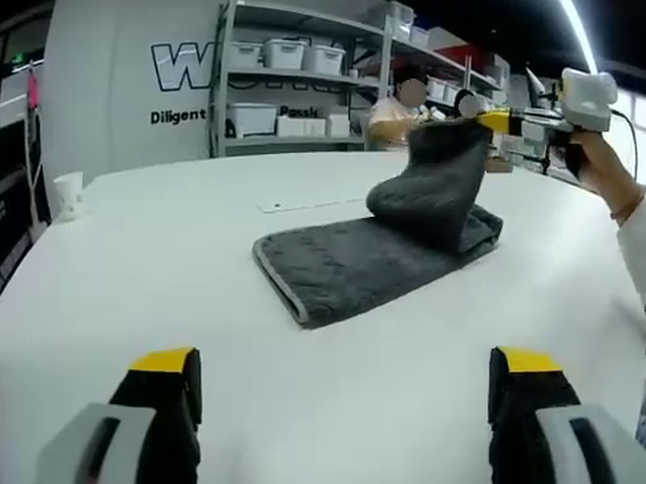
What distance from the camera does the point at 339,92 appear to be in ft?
9.38

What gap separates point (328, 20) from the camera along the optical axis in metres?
1.90

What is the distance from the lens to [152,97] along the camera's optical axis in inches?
75.24

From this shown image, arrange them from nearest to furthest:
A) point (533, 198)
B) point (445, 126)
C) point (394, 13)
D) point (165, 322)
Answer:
point (165, 322)
point (445, 126)
point (533, 198)
point (394, 13)

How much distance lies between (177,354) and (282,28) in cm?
301.9

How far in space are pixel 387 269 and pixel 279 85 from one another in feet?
9.06

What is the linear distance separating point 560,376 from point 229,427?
17.5cm

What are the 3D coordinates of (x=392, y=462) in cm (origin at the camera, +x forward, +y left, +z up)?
(12.3, -3.7, -12.9)

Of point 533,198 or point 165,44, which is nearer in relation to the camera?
point 533,198

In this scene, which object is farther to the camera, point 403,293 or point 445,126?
point 445,126

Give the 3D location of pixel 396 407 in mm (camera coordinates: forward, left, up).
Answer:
(160, -47, -112)

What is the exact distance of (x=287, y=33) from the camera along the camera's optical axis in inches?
88.33

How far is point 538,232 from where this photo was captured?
0.47 metres

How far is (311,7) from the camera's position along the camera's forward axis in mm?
2215

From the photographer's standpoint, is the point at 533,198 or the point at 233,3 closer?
the point at 533,198

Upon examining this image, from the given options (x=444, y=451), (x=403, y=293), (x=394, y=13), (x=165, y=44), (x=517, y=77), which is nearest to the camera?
(x=444, y=451)

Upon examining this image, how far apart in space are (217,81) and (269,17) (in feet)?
2.42

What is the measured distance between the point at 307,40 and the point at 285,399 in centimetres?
314.1

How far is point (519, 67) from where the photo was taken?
3981mm

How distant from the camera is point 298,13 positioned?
1743mm

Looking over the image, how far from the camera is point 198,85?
6.892ft

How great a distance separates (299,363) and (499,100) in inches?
217.92

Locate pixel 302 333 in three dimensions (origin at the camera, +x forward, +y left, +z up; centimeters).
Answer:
(22.7, 1.8, -7.6)
